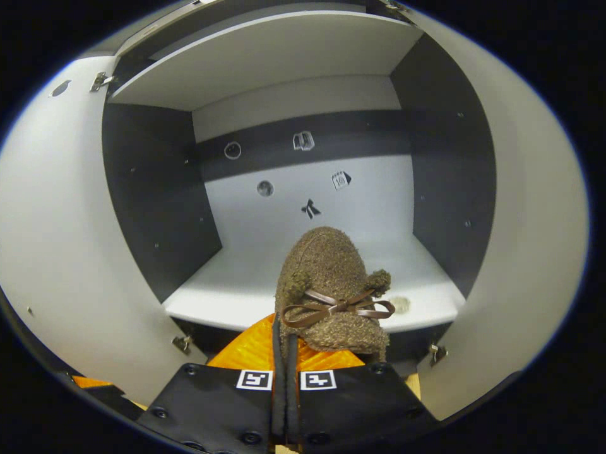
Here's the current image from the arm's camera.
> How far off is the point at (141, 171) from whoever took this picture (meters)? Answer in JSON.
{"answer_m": 0.267}
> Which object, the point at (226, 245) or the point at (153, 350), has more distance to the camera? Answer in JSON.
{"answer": "point at (226, 245)"}
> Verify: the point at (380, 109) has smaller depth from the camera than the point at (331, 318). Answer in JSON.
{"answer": false}
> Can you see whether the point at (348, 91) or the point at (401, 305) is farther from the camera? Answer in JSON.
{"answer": "point at (348, 91)"}
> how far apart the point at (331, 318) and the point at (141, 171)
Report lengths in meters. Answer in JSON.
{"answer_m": 0.395}
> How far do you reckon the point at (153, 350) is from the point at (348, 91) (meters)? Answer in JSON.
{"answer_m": 0.699}
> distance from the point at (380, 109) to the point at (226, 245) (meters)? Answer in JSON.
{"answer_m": 0.561}
